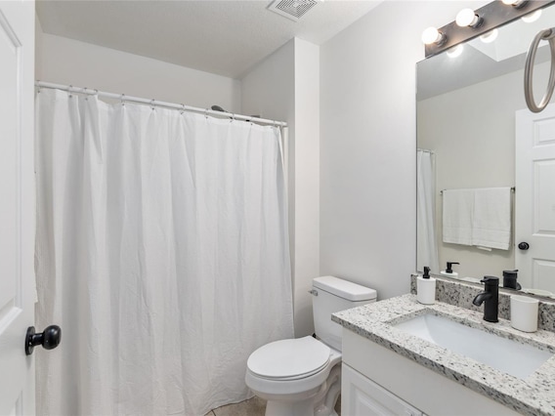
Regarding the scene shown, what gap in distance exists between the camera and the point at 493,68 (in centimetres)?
130

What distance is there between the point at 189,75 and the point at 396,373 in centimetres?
256

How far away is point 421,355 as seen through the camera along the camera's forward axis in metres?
0.93

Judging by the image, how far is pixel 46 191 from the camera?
59.3 inches

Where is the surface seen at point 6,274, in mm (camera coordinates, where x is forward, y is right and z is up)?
(646, -585, -145)

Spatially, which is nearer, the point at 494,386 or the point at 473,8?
the point at 494,386

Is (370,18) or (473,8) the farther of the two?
(370,18)

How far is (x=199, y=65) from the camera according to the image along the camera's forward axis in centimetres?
253

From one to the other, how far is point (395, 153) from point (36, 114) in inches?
72.6

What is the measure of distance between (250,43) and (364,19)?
80 centimetres

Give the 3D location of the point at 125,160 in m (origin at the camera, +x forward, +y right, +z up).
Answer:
(1.68, -0.85, 0.26)

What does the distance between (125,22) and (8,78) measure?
1.60 meters

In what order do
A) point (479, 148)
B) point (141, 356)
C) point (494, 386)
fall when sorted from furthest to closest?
1. point (141, 356)
2. point (479, 148)
3. point (494, 386)

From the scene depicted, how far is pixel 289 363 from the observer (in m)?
1.59

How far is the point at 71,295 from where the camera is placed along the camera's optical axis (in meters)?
1.58

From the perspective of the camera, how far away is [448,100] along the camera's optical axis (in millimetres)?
1441

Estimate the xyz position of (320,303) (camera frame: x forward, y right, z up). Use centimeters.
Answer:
(190, 27, -60)

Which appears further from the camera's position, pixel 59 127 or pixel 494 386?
pixel 59 127

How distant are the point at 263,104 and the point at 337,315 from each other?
5.88 ft

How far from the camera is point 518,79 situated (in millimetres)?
1211

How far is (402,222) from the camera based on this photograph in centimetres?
164

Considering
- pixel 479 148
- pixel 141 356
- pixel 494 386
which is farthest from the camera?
pixel 141 356

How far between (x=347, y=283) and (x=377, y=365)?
31.2 inches
